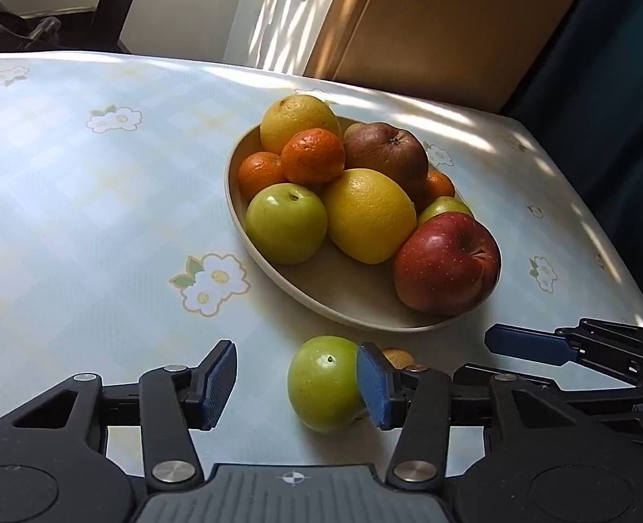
Question: i need the depth for the loose round green apple located at column 326, row 384
Answer: 180 mm

Question: For this image, determine the depth of the spot located at column 28, row 211.
Answer: 206 mm

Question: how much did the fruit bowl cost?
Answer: can't tell from the photo

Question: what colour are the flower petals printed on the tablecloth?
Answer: the petals are white.

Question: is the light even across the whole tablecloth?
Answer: no, there are bright sunlit streaks

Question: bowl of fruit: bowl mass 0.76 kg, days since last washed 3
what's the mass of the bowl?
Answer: 0.76 kg

Question: What's the z-distance of point column 91, row 225 from the camera?
Answer: 220 mm

Question: Depth reading at point column 140, row 127?
Answer: 283 mm

